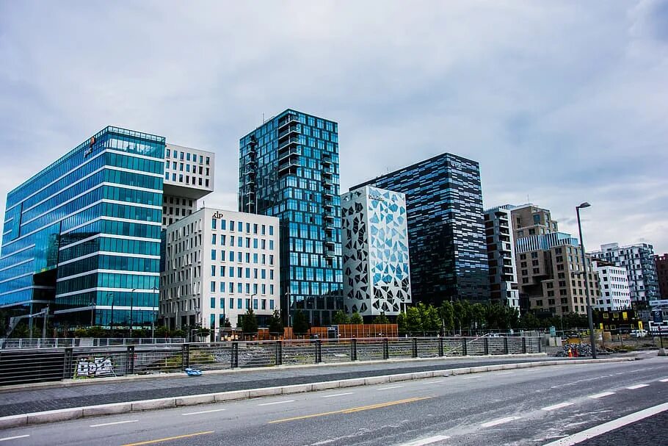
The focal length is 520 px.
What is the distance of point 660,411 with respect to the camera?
33.0 ft

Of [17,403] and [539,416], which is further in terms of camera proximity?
[17,403]

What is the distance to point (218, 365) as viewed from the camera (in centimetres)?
2345

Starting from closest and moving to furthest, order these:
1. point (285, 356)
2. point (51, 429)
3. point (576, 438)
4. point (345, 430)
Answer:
1. point (576, 438)
2. point (345, 430)
3. point (51, 429)
4. point (285, 356)

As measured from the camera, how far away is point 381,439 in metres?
8.52

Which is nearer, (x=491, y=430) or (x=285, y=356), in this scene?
(x=491, y=430)

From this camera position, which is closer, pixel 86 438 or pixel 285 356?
pixel 86 438

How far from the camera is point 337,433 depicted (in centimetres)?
912

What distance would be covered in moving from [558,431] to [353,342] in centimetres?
1862

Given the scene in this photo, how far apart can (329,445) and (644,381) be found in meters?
13.0

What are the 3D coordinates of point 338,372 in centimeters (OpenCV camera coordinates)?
(17, 615, 2134)

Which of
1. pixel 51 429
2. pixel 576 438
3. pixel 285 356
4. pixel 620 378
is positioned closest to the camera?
pixel 576 438

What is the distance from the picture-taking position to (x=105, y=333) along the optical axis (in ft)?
259

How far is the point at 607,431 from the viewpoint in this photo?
8320mm

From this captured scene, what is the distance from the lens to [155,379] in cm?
2047

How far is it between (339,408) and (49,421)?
668cm

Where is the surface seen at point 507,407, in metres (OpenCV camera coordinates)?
(3.87, 4.10, 11.57)

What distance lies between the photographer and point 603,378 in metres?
17.8

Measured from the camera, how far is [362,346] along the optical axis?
28375 mm

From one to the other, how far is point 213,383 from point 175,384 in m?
1.39

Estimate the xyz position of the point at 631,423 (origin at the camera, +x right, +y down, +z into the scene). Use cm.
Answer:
(512, 345, 895)

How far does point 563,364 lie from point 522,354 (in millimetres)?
8336

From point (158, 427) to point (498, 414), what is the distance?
696cm
